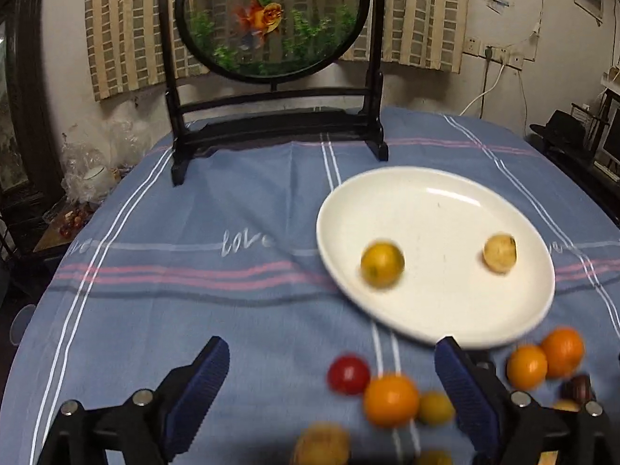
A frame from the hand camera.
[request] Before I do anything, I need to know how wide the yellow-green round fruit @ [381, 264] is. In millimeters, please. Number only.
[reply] 38
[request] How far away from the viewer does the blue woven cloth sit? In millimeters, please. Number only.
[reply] 248
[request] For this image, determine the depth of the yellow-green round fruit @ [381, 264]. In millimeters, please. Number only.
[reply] 235
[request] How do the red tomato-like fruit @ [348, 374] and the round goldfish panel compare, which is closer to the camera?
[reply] red tomato-like fruit
